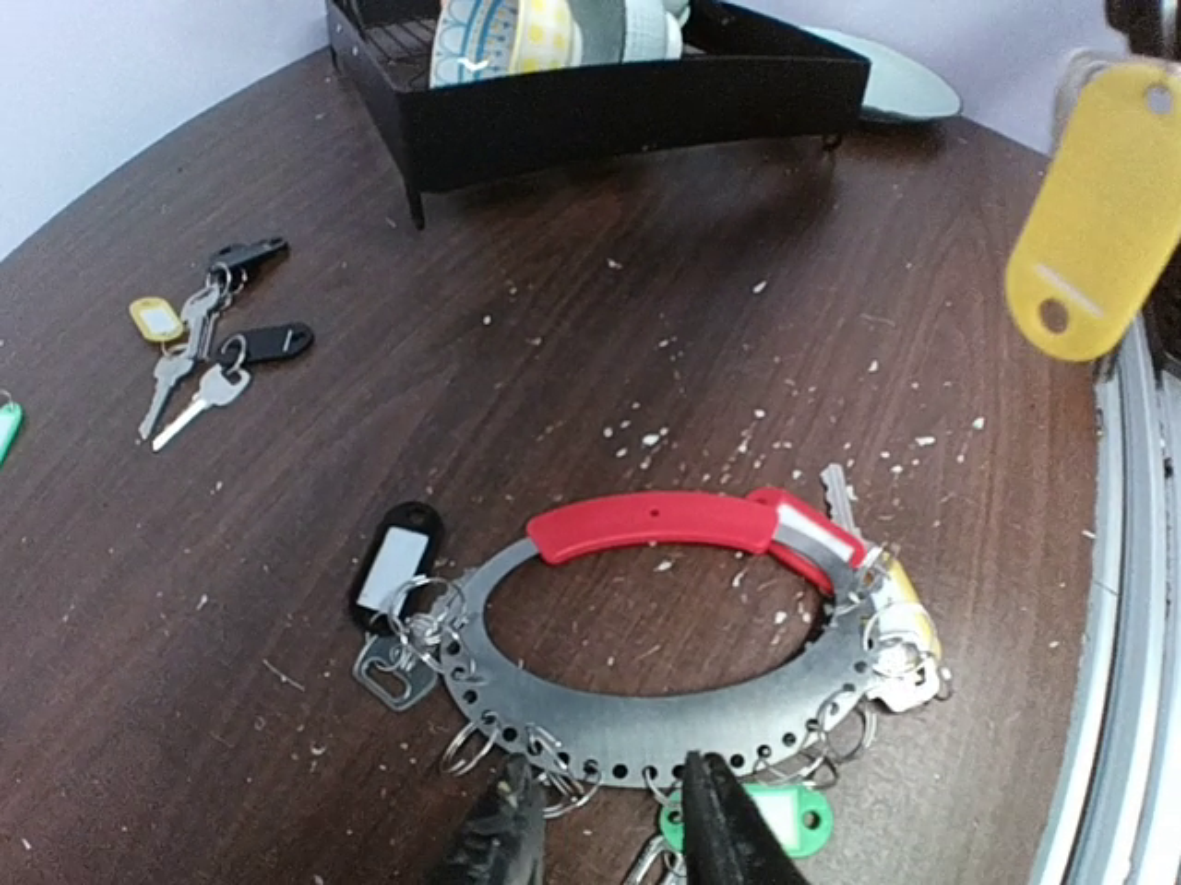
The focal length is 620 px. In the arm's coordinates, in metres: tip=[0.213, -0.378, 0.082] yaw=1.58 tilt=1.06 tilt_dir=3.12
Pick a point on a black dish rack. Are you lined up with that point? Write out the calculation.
Black dish rack: at (751, 78)
Spot straight below the gripper: (604, 808)
Offset right in the picture ≈ 0.070 m
Offset up in the picture ≈ 0.308 m
Picture right, in the arm's axes = (cos(yaw), sin(yaw)) = (cos(1.58), sin(1.58)) = (-0.009, 1.000)
Picture up, in the arm's axes = (-sin(yaw), cos(yaw)) = (-1.000, -0.009)
Move = offset right × picture right + offset up × picture up = 0.070 × (-0.009, 1.000) + 0.308 × (-1.000, -0.009) = (-0.309, 0.067) m
Goal = tip + move = (0.213, -0.378) + (-0.309, 0.067) = (-0.096, -0.311) m
Length of the move = √((-0.309)² + 0.067²) = 0.316 m
Lined up (within 0.02 m)? 0.316 ≥ 0.02, so no
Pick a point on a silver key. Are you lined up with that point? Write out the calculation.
Silver key: at (224, 388)
Spot straight below the gripper: (604, 808)
Offset right in the picture ≈ -0.166 m
Offset up in the picture ≈ 0.148 m
Picture right, in the arm's axes = (cos(yaw), sin(yaw)) = (cos(1.58), sin(1.58)) = (-0.009, 1.000)
Picture up, in the arm's axes = (-sin(yaw), cos(yaw)) = (-1.000, -0.009)
Move = offset right × picture right + offset up × picture up = -0.166 × (-0.009, 1.000) + 0.148 × (-1.000, -0.009) = (-0.147, -0.167) m
Goal = tip + move = (0.213, -0.378) + (-0.147, -0.167) = (0.066, -0.545) m
Length of the move = √((-0.147)² + (-0.167)²) = 0.222 m
Lined up (within 0.02 m)? 0.222 ≥ 0.02, so no
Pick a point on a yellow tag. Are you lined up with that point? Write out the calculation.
Yellow tag: at (1100, 235)
Spot straight below the gripper: (604, 808)
Offset right in the picture ≈ 0.065 m
Offset up in the picture ≈ 0.050 m
Picture right, in the arm's axes = (cos(yaw), sin(yaw)) = (cos(1.58), sin(1.58)) = (-0.009, 1.000)
Picture up, in the arm's axes = (-sin(yaw), cos(yaw)) = (-1.000, -0.009)
Move = offset right × picture right + offset up × picture up = 0.065 × (-0.009, 1.000) + 0.050 × (-1.000, -0.009) = (-0.051, 0.065) m
Goal = tip + move = (0.213, -0.378) + (-0.051, 0.065) = (0.162, -0.313) m
Length of the move = √((-0.051)² + 0.065²) = 0.083 m
Lined up (within 0.02 m)? 0.083 ≥ 0.02, so no
